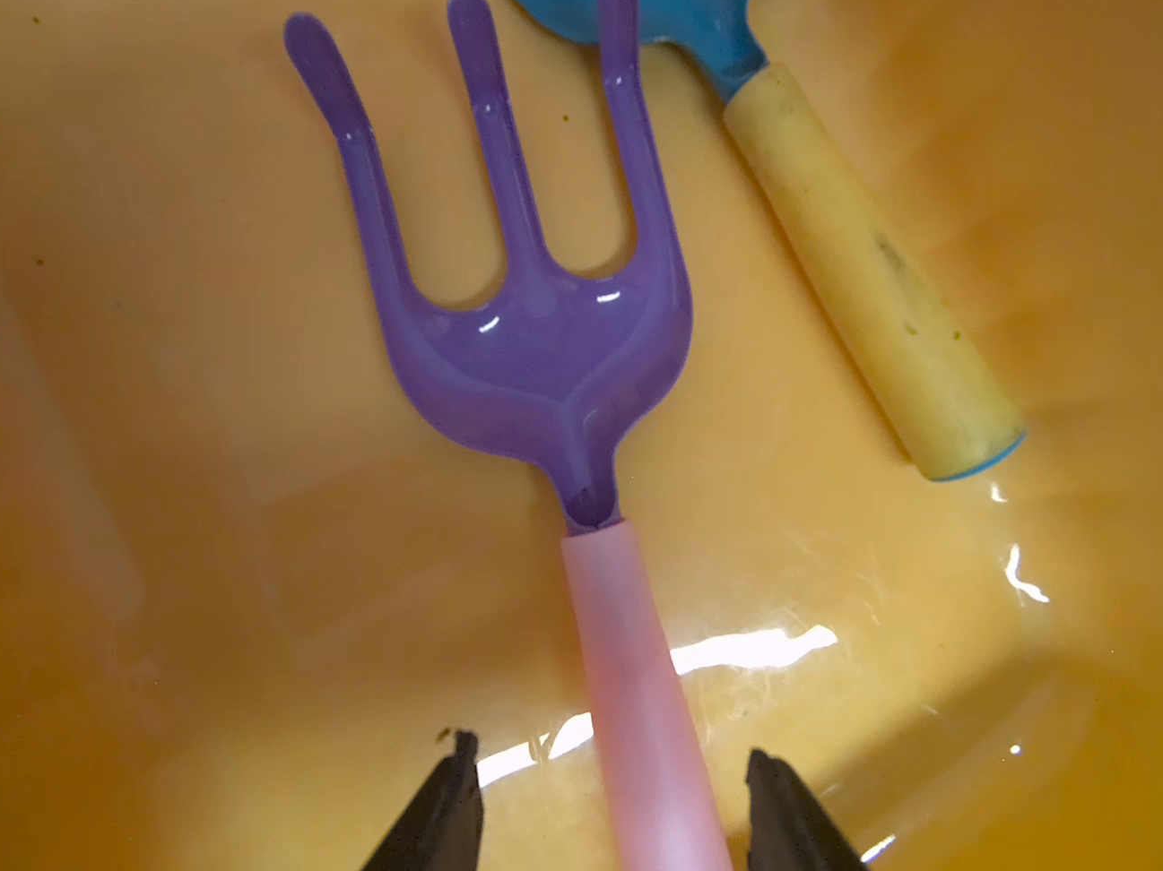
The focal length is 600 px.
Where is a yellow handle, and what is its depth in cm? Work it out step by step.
Location: (949, 408)
Endpoints: (735, 95), (986, 465)
Apparent size = sqrt((986 - 735)^2 + (465 - 95)^2) = 447 px
Real size: about 10.1 cm
Depth = focal length * real size / apparent size = 600 * 10.1 / 447 = 13.6 cm
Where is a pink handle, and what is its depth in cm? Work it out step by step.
Location: (668, 830)
Endpoints: (604, 778), (701, 755)
Apparent size = sqrt((701 - 604)^2 + (778 - 755)^2) = 100 px
Real size: about 2.2 cm
Depth = focal length * real size / apparent size = 600 * 2.2 / 100 = 13.2 cm
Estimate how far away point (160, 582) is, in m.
0.14
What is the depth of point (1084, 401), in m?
0.14
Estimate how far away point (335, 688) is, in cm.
14.3
